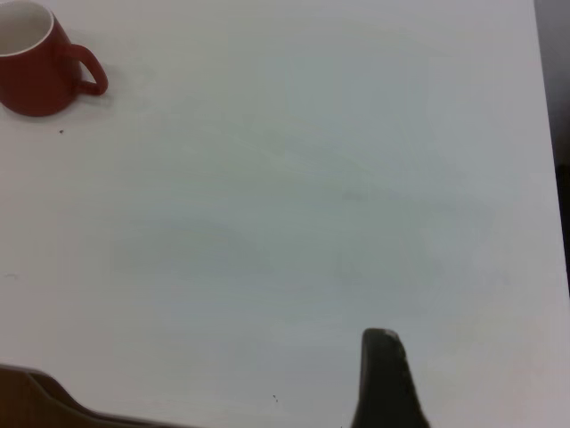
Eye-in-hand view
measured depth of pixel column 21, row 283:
19.5 in.
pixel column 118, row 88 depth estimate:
23.6 in.
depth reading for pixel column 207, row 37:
25.0 in.
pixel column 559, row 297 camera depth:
19.6 in.
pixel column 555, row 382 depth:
18.2 in.
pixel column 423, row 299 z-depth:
19.5 in.
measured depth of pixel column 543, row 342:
18.8 in.
